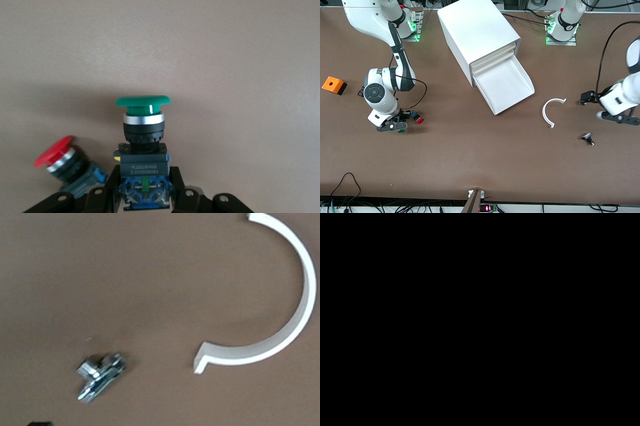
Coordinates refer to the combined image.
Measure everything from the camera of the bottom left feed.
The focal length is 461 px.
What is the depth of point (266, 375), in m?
0.50
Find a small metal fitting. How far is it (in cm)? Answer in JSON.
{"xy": [101, 377], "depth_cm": 47.7}
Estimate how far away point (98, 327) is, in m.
0.48
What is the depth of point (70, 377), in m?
0.49
